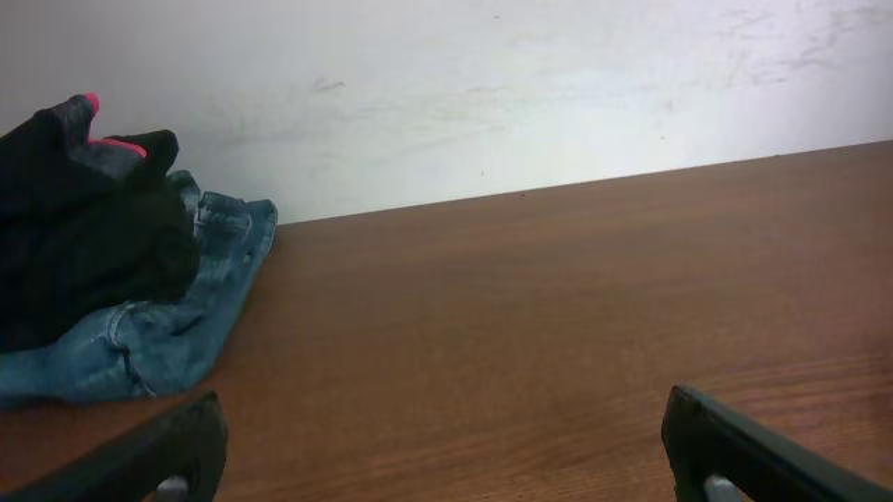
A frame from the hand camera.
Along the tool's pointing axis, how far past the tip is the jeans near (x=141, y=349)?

Around 19.6 centimeters forward.

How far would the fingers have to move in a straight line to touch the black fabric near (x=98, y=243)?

Around 37.2 centimeters, I'd say.

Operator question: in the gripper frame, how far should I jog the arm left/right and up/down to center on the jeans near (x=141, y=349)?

Move 22.7 centimeters left and 13.7 centimeters down.

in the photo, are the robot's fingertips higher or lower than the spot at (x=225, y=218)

The robot's fingertips are lower in the photo.

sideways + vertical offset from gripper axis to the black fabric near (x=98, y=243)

Move 27.1 centimeters left and 7.3 centimeters down.

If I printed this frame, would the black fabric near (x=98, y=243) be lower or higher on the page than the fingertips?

In the frame, the black fabric near (x=98, y=243) appears higher than the fingertips.

